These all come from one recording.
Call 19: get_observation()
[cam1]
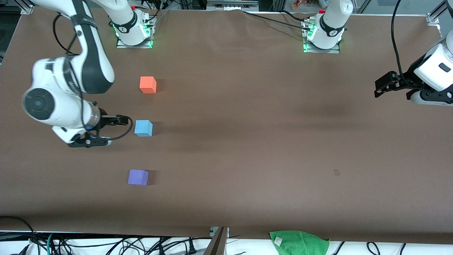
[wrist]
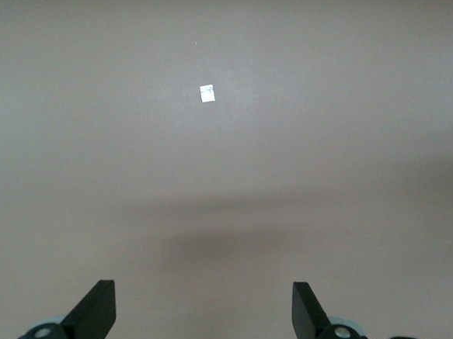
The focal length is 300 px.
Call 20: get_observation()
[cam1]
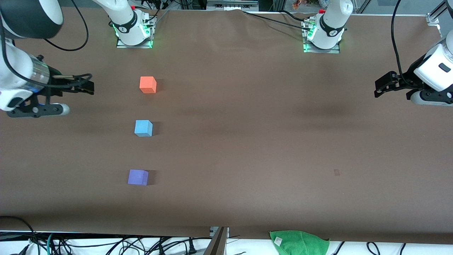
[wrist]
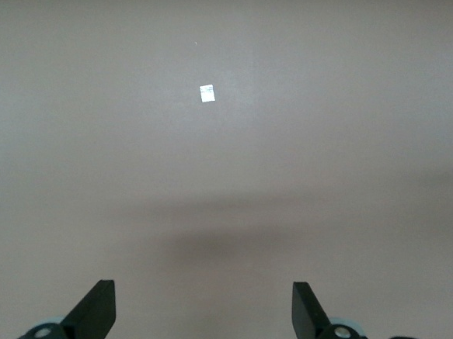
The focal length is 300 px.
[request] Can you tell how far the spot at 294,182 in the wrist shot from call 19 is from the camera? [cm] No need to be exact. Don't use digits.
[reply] fifty-eight centimetres
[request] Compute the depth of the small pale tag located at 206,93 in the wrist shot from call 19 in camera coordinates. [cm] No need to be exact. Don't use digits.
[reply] fifty-six centimetres
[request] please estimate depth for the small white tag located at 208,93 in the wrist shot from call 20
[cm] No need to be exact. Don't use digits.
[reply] fifty-six centimetres
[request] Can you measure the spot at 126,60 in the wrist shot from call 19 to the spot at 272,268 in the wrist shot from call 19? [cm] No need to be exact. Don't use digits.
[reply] forty-nine centimetres
